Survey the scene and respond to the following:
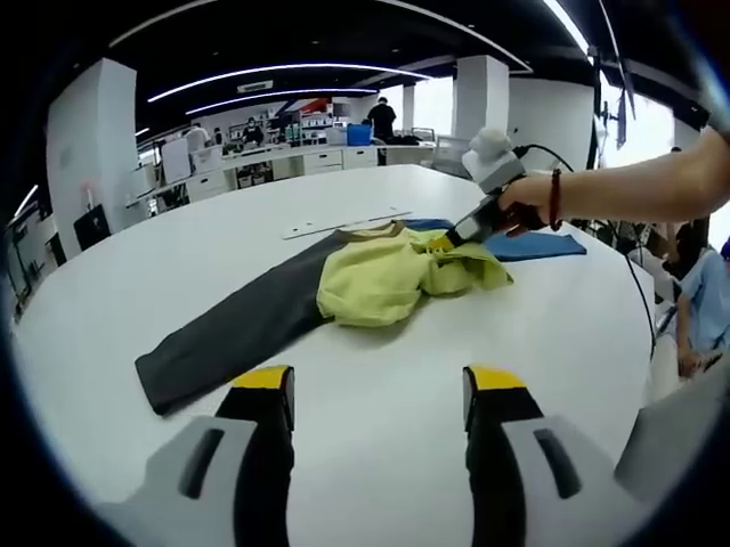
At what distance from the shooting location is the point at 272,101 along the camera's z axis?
492.7cm

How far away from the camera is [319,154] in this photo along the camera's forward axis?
212.6 cm

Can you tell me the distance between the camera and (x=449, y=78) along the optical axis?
4.327 metres

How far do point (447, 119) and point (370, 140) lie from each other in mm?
3631

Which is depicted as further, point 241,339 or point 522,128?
point 522,128

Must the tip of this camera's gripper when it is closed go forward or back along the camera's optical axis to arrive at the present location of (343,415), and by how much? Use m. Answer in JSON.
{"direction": "forward", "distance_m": 0.043}

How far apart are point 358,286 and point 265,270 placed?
15.6 centimetres

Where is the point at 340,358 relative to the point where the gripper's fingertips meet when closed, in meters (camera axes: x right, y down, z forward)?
(-0.031, 0.036, 0.093)

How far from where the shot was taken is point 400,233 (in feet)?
1.458

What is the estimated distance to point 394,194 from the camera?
678 millimetres

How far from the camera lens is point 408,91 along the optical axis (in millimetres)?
5416

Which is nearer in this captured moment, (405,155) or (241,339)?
(241,339)

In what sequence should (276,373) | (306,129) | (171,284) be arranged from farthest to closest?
1. (306,129)
2. (171,284)
3. (276,373)

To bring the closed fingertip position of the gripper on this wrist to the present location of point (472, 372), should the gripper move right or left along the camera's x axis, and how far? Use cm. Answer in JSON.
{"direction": "right", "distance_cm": 4.6}

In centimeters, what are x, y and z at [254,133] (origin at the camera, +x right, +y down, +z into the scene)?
(-274.9, -305.9, 436.1)

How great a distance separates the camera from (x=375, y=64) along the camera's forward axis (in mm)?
4148

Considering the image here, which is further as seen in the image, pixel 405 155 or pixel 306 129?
pixel 306 129

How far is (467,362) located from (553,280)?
24.3cm

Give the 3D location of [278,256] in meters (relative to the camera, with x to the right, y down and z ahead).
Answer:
(-0.161, -0.019, 0.378)

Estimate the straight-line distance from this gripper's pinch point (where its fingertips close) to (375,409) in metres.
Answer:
0.081

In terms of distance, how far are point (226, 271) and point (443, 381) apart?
351 millimetres

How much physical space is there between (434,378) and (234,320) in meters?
0.232

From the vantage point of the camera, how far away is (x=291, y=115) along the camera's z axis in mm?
4723

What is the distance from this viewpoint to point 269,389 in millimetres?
84

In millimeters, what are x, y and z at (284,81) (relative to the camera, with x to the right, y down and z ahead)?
(-2374, -4871, 4534)

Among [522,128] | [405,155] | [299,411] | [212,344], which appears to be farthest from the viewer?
[522,128]

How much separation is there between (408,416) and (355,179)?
32.11 inches
